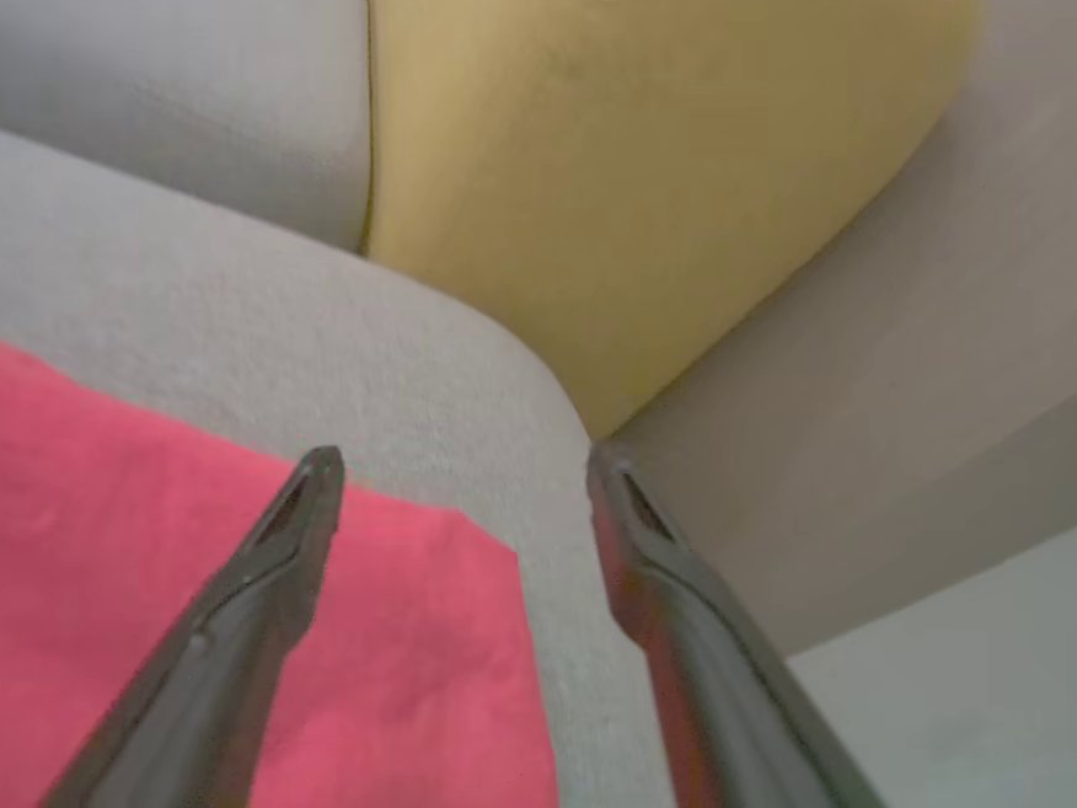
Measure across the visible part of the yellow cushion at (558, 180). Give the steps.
True size ≈ 38.8 cm
Edges: (370, 180), (889, 180)
Size in the image = 889 - 370 = 519 px
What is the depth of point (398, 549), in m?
0.169
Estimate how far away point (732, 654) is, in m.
0.068
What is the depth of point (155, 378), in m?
0.204
